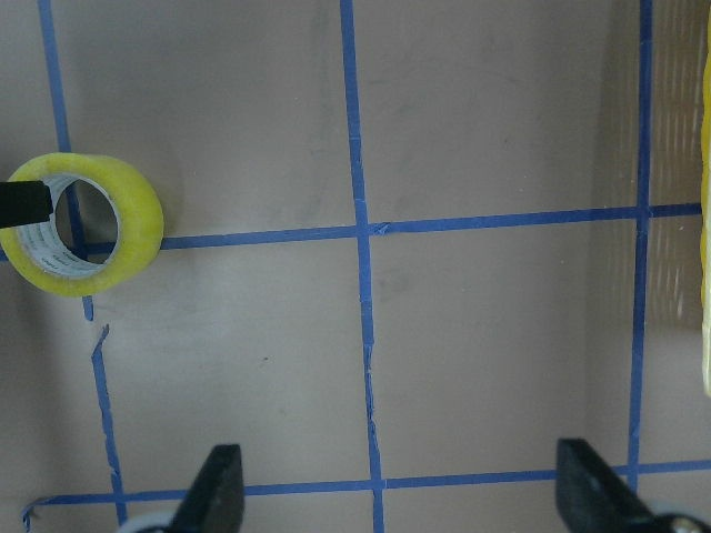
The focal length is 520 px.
[request] Moving forward 20 centimetres along where it's aimed, does the hand stay short of the tape seen at <36, 250>? Write 1 for yes and 0 for no.
[reply] 1
[request] lateral/vertical alignment correction for the tape seen at <36, 250>
In centimeters, please.
[reply] I'd say 27.0 centimetres to the left and 4.6 centimetres up.
